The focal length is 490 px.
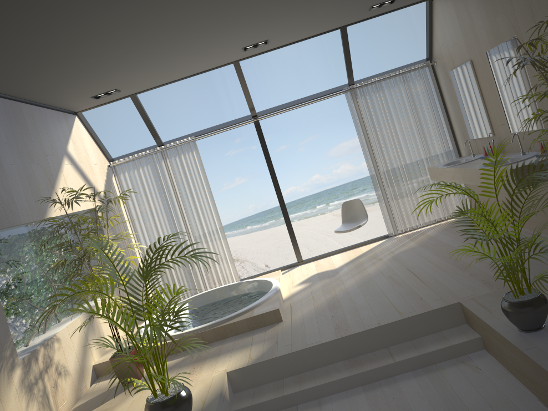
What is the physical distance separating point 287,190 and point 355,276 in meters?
11.7

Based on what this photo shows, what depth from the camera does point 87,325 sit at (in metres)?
4.77

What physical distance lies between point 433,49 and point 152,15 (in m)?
4.03

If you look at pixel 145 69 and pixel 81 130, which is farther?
pixel 81 130

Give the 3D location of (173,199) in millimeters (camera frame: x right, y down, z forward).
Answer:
(-1344, -76, 6594)

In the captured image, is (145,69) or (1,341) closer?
(1,341)

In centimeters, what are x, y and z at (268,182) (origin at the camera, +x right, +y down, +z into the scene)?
(-18, -81, 1692)

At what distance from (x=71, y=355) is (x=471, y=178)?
4.13 meters

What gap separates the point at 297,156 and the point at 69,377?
13.3 meters

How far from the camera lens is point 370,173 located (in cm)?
654

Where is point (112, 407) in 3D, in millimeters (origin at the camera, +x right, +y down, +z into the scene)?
(-1230, 1537, 3828)

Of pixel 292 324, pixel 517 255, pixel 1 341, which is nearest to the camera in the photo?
pixel 517 255

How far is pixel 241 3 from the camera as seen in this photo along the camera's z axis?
397 centimetres

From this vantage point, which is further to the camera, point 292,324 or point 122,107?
point 122,107

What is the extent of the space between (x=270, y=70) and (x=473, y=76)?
1197 centimetres

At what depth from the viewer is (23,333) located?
3.84 m

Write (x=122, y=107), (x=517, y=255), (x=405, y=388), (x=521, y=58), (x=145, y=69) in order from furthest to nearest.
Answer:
(x=122, y=107) > (x=145, y=69) > (x=405, y=388) > (x=517, y=255) > (x=521, y=58)

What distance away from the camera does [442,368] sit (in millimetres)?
3401

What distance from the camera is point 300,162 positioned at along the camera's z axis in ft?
55.3

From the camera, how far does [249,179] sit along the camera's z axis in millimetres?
16862

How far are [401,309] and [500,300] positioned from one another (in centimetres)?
74

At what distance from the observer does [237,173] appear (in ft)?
55.1

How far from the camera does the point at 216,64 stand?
577 cm
